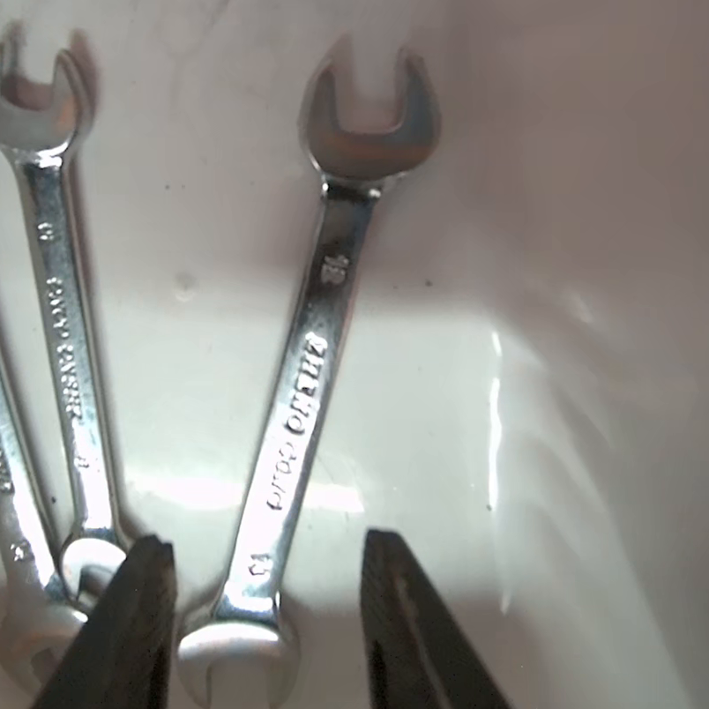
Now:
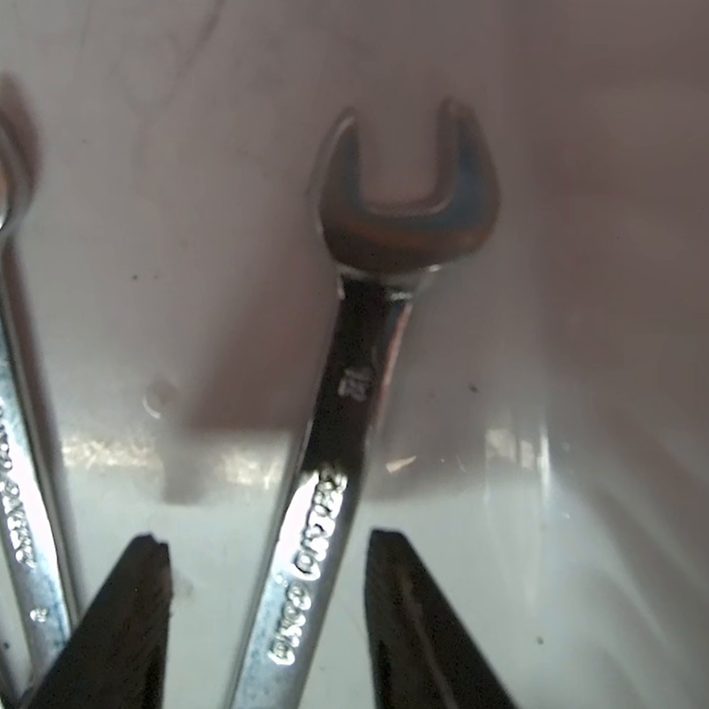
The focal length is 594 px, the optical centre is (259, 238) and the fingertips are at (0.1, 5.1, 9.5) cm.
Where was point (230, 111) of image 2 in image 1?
[241, 57]
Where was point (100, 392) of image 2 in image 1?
[137, 277]
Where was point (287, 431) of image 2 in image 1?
[282, 307]
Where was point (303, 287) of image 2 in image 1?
[296, 191]
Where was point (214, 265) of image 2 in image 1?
[228, 174]
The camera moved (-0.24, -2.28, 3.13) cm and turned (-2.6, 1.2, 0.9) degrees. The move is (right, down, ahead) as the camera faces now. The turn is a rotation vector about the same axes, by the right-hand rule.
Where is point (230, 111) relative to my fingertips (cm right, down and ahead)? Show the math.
Same point in image 1: (241, 57)
Lens distortion: small, but non-square pixels can throw off triangulation
Depth by eye ≈ 9.1 cm
Right of the camera ≈ -0.4 cm
Down from the camera ≈ -1.8 cm
From the fingertips = (right, down, depth) - fingertips = (-0.4, -1.8, 9.1) - (0.1, 5.1, 9.5) = (-0.5, -6.9, -0.4) cm
Between the fingers? no
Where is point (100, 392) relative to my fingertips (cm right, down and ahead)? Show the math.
Same point in image 1: (137, 277)
Lens distortion: small
With the camera's turn undone = (137, 277) rotated by (2.6, -1.2, -0.9) degrees = (125, 252)
Shift in y = 252 - 392 = -140 px
Pixels from centre = 252 - 238 = 14 px
Depth = (focal length * move down - pixels from centre * move ahead) / shift = (594 * (-2.28) - 14 * 3.13) / (-140) = (-1354.32 - 43.82) / (-140) = -1398.14 / (-140) = 10.0 cm
Right of the camera ≈ -2.7 cm
Down from the camera ≈ 2.4 cm
From the fingertips = (right, down, depth) - fingertips = (-2.7, 2.4, 10.0) - (0.1, 5.1, 9.5) = (-2.8, -2.7, 0.5) cm
Between the fingers? no
